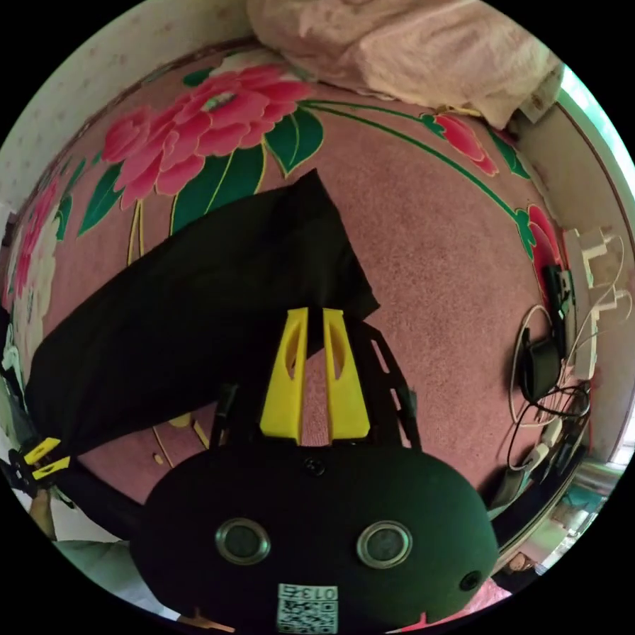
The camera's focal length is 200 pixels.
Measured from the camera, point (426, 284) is 232 mm away.
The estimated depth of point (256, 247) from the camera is 224 mm.
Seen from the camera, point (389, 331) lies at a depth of 226 mm.
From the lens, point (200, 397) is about 214 mm away.
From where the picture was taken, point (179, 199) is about 240 mm away.
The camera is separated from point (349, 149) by 250 mm.
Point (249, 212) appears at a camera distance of 233 mm.
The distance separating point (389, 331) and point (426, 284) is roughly 81 mm.
